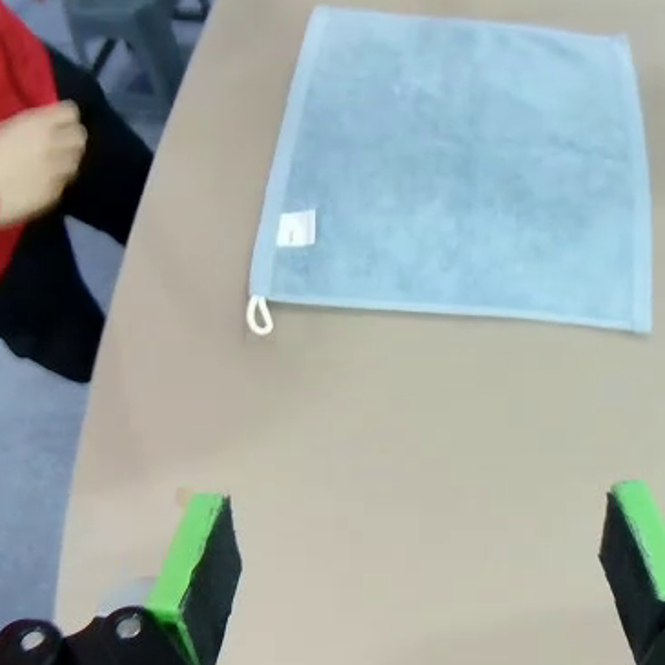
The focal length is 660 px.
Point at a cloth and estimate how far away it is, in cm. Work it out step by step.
Pixel: (460, 173)
Opposite edges: (272, 170), (645, 170)
Size in the image = 645 − 272 = 373 px
Physical size ≈ 35.3 cm
Distance = focal length × physical size ÷ size in the image = 660 × 35.3 ÷ 373 = 62.5 cm
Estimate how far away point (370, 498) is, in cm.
48.9
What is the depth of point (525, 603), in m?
0.47
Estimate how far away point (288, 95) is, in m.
0.61
